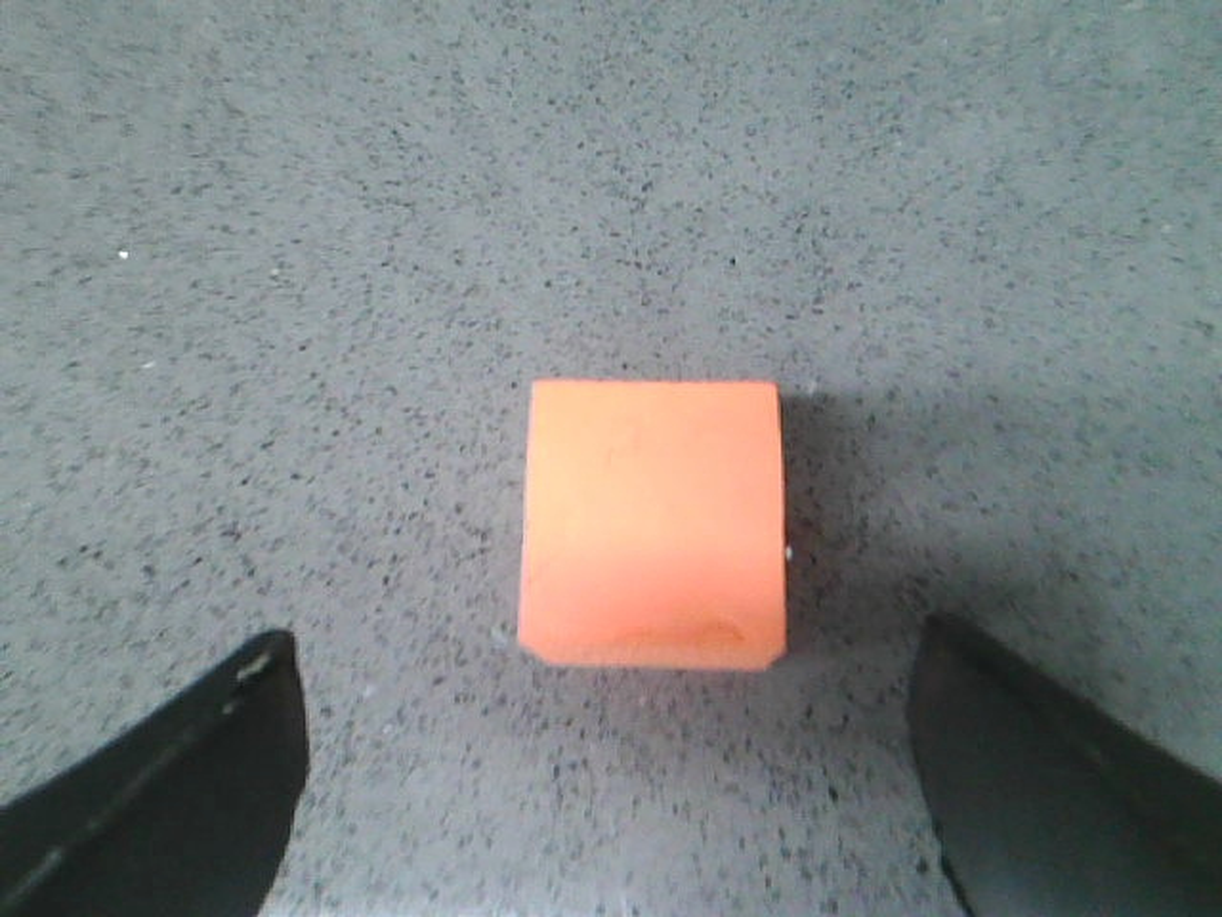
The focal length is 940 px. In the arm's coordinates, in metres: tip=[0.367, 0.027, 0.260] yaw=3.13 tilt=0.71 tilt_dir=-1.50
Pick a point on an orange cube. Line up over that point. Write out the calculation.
Orange cube: at (655, 478)
Where the gripper would land: (666, 740)
Error right in the picture ≈ 0.001 m
Error up in the picture ≈ 0.056 m
Picture right, in the arm's axes = (cos(yaw), sin(yaw)) = (cos(3.13), sin(3.13)) = (-1.000, 0.012)
Picture up, in the arm's axes = (-sin(yaw), cos(yaw)) = (-0.012, -1.000)
Move = error right × picture right + error up × picture up = 0.001 × (-1.000, 0.012) + 0.056 × (-0.012, -1.000) = (-0.002, -0.056) m
Goal = tip + move = (0.367, 0.027) + (-0.002, -0.056) = (0.365, -0.029) m
Length of the move = √((-0.002)² + (-0.056)²) = 0.056 m
Lined up before moving (within 0.02 m)? 0.056 ≥ 0.02, so no
